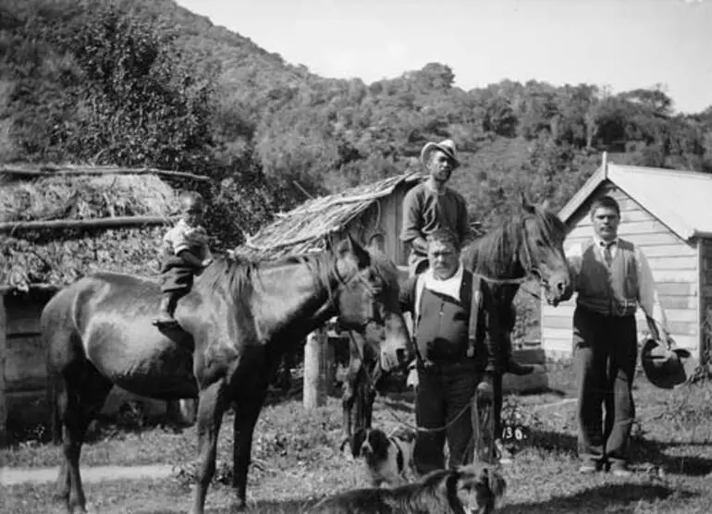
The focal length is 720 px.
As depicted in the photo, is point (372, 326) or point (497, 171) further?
point (497, 171)

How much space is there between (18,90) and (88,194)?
472 inches

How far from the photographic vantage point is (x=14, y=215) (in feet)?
35.1

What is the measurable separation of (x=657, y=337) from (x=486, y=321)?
2405 mm

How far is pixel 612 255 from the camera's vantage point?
7051mm

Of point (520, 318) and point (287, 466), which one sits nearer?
point (287, 466)

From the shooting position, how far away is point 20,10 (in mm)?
24297

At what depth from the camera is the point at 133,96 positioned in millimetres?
18297

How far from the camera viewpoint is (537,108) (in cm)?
5612

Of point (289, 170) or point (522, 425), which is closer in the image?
point (522, 425)

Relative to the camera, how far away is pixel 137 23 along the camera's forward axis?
1945 cm

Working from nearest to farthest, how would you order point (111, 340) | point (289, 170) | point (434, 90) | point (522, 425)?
point (111, 340) < point (522, 425) < point (289, 170) < point (434, 90)

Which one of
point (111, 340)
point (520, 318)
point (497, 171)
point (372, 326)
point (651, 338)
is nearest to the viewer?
point (372, 326)

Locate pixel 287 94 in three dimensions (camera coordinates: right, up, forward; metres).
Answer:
(-5.84, 13.76, 61.34)

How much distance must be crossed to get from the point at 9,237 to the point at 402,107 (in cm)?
5370

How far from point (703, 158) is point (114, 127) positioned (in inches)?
1004

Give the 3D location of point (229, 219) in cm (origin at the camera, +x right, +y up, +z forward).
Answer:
(-301, 89, 1727)

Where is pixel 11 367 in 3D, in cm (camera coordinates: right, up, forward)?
(-503, -161, 1057)

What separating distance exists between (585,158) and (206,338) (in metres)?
44.7

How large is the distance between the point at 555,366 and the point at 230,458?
10966mm

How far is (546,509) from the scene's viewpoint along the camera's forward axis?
231 inches

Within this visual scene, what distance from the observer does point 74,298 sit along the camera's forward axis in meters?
6.50

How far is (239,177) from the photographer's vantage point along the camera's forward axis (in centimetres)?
1967
